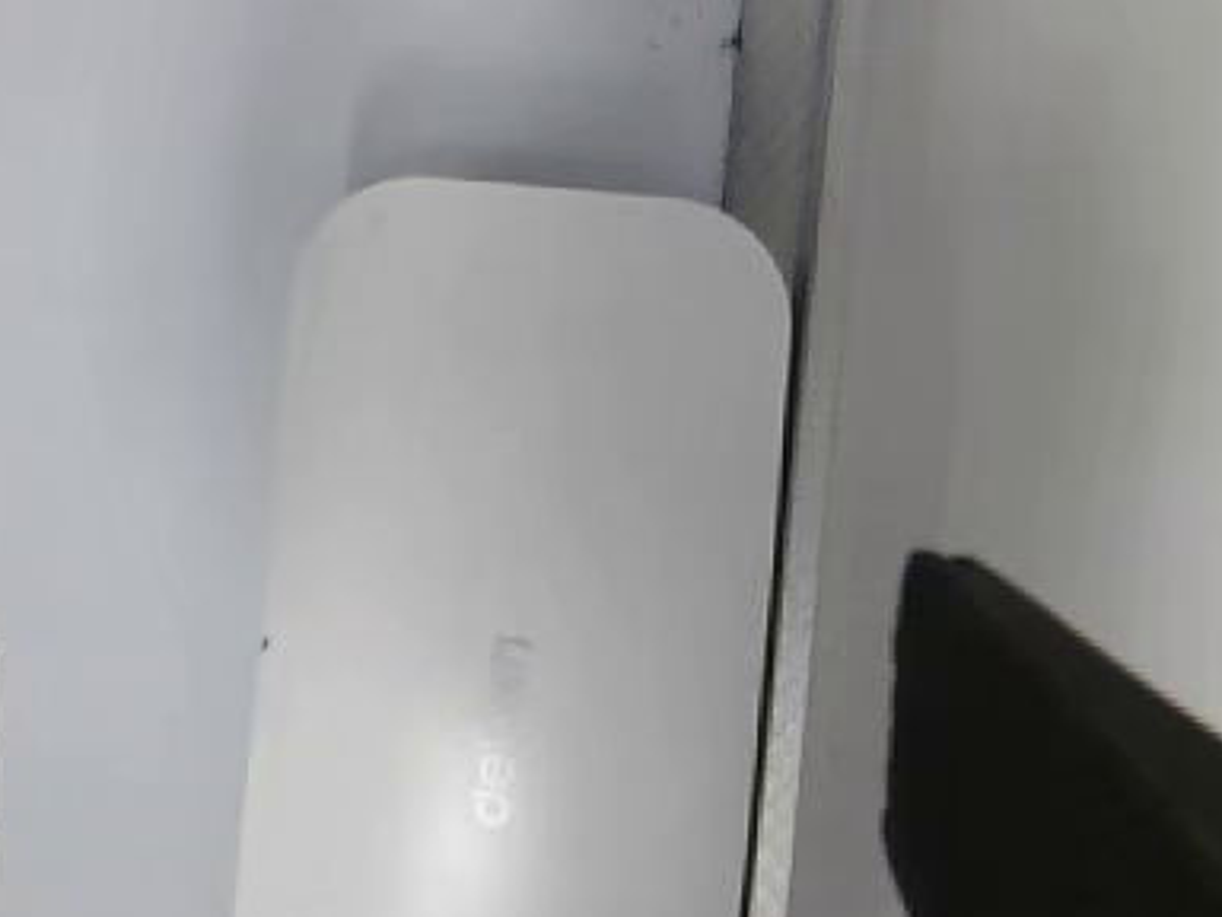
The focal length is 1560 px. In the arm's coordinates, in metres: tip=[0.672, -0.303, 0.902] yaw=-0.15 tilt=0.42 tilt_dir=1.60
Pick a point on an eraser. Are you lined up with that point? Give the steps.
Eraser: pixel (513, 686)
Where the gripper would land: (471, 520)
Error right in the picture ≈ 0.005 m
Error up in the picture ≈ -0.022 m
Picture right, in the arm's axes = (cos(yaw), sin(yaw)) = (cos(-0.15), sin(-0.15)) = (0.989, -0.149)
Picture up, in the arm's axes = (-sin(yaw), cos(yaw)) = (0.149, 0.989)
Move = error right · picture right + error up · picture up = 0.005 · (0.989, -0.149) + (-0.022) · (0.149, 0.989) = (0.002, -0.023) m
Goal = tip + move = (0.672, -0.303) + (0.002, -0.023) = (0.674, -0.326) m
Length of the move = √(0.002² + (-0.023)²) = 0.023 m
Lined up (within 0.02 m)? 0.023 ≥ 0.02, so no
